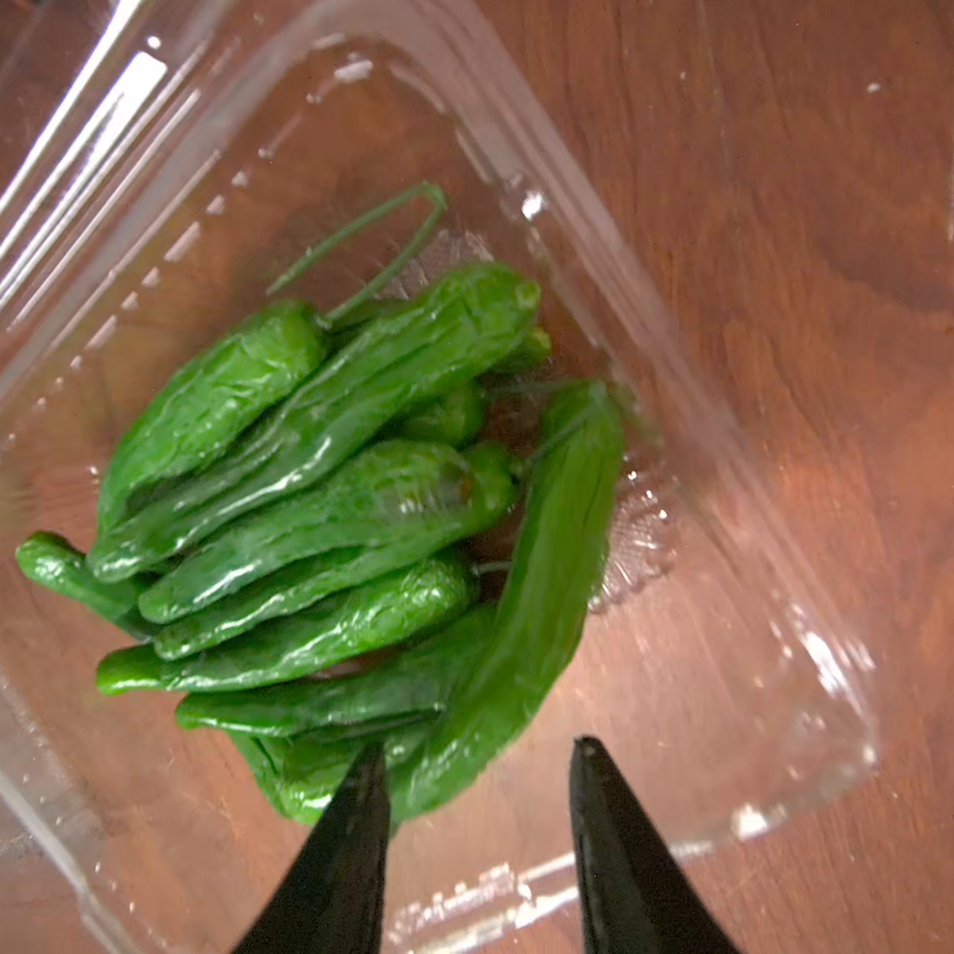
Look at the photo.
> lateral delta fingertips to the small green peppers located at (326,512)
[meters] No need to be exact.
0.04 m to the left
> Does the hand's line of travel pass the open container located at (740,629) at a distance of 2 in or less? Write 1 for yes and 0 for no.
0
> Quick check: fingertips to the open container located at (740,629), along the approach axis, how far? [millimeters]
43 mm
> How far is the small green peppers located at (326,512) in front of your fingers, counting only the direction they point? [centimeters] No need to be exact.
3 cm
